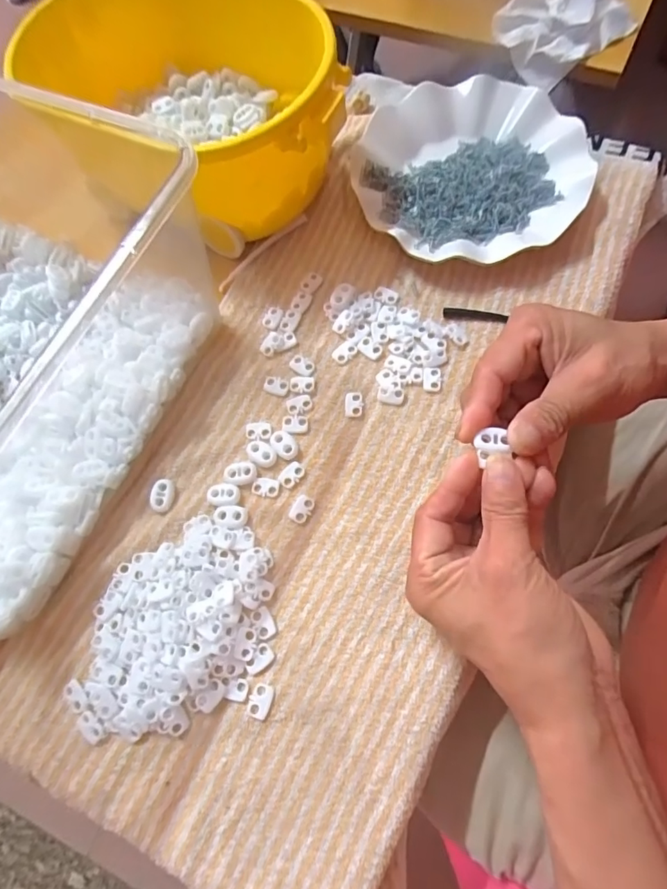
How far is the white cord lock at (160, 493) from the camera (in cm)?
32.5
